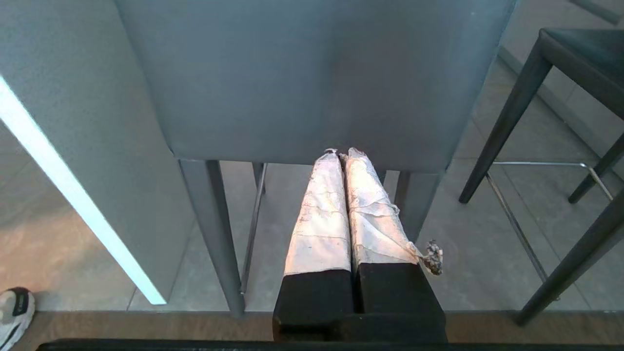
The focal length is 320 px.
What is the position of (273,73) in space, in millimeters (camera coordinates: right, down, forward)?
(-41, -109, 329)

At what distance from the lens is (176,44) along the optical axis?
314mm

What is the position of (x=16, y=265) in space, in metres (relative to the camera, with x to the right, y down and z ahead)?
(-0.866, 0.255, 0.910)

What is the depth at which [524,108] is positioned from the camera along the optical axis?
829 mm

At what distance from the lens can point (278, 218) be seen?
105.6 cm

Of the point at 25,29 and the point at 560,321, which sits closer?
the point at 25,29

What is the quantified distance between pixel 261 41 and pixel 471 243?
95.1 centimetres

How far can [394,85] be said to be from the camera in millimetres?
328

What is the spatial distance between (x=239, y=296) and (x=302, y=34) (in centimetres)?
62.7

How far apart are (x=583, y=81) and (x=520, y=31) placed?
1396 millimetres

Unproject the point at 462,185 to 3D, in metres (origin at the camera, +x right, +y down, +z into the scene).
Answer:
(0.557, 0.028, 1.179)

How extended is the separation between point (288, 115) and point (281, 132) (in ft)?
0.089

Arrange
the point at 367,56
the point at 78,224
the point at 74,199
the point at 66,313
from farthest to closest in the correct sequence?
the point at 78,224 > the point at 66,313 > the point at 74,199 > the point at 367,56

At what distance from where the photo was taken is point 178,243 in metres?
0.899

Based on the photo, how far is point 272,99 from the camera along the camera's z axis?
13.83 inches

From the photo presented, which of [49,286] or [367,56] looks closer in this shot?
[367,56]

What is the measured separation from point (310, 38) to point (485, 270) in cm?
91.2

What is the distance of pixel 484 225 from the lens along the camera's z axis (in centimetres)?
105.0

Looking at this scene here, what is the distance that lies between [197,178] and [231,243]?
191 mm

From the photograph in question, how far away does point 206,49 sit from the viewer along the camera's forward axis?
1.037 feet

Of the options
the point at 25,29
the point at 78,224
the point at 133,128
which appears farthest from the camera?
the point at 78,224

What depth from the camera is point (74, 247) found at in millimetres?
957

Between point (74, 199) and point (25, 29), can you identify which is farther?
point (74, 199)
